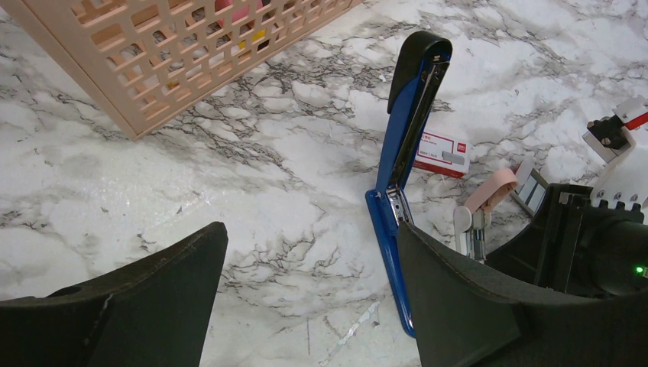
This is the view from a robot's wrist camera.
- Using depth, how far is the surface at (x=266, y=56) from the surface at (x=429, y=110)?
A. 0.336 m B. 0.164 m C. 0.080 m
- B.
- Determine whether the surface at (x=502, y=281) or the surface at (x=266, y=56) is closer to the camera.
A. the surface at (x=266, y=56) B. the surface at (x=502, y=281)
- B.
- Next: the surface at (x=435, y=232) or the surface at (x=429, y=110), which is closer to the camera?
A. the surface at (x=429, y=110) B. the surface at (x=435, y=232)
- A.
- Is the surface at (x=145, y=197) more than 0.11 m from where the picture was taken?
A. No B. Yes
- B.
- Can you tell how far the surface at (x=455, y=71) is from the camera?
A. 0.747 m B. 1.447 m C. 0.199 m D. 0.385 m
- D.
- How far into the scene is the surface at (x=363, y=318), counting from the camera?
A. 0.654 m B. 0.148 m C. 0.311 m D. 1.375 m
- C.
